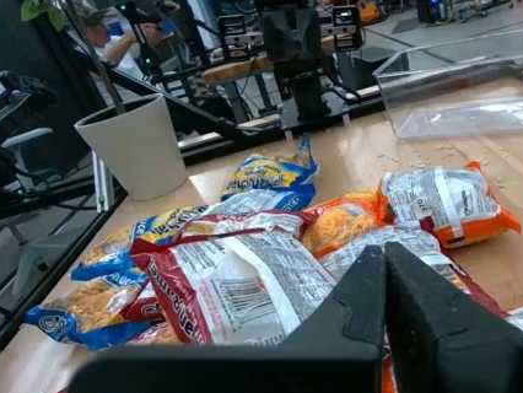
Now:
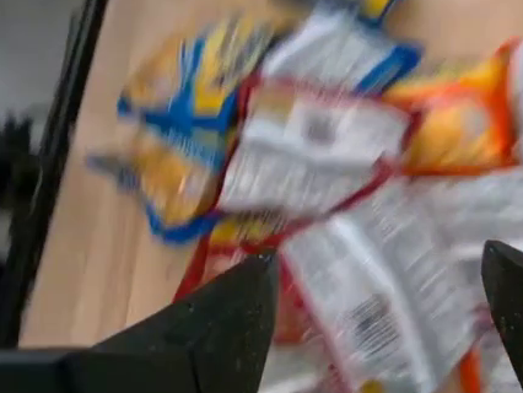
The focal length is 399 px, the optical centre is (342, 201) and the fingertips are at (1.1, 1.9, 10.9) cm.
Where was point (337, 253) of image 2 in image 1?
[216, 249]
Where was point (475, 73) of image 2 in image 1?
[354, 192]
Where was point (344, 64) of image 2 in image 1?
[258, 205]
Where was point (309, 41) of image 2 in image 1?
[232, 198]
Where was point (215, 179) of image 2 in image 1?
[139, 289]
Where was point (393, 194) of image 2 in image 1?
[280, 234]
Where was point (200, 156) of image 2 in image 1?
[132, 280]
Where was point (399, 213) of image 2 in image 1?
[284, 242]
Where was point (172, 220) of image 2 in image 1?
[92, 326]
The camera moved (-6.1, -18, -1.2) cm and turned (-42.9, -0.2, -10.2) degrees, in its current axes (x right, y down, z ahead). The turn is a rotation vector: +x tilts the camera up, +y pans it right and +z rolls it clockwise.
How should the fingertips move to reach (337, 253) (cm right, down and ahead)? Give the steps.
Match in image 1: (216, 249)
Lens distortion: small
With the camera's turn undone = (216, 249) rotated by (42.9, 0.2, 10.2) degrees = (210, -121)
Parallax in y = -121 - 253 = -374 px
Pixels from centre = -121 - 201 = -322 px
Depth = (focal length × move down - pixels from centre × move ahead) / parallax = (399 × (-18) - (-322) × (-1.2)) / (-374) = (-7182 - 386.4) / (-374) = -7568.4 / (-374) = 20.2 cm
Right of the camera = (x - centre x) × depth / focal length = (337 - 342) × 20.2 / 399 = -0.3 cm
Down from the camera = (y - centre y) × depth / focal length = (253 - 201) × 20.2 / 399 = 2.6 cm
From the fingertips = (right, down, depth) - fingertips = (-0.3, 2.6, 20.2) - (1.1, 1.9, 10.9) = (-1.4, 0.7, 9.3) cm
Between the fingers? no
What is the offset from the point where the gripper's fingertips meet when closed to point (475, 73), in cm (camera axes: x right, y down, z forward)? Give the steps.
Match in image 1: (354, 192)
Lens distortion: small
With the camera's turn undone = (354, 192) rotated by (42.9, 0.2, 10.2) degrees = (397, -180)
Parallax in y = -180 - 73 = -253 px
Pixels from centre = -180 - 201 = -381 px
Depth = (focal length × move down - pixels from centre × move ahead) / parallax = (399 × (-18) - (-381) × (-1.2)) / (-253) = (-7182 - 457.2) / (-253) = -7639.2 / (-253) = 30.2 cm
Right of the camera ≈ 10.2 cm
Down from the camera ≈ -9.8 cm
From the fingertips = (right, down, depth) - fingertips = (10.2, -9.8, 30.2) - (1.1, 1.9, 10.9) = (9.1, -11.7, 19.3) cm
Between the fingers? no
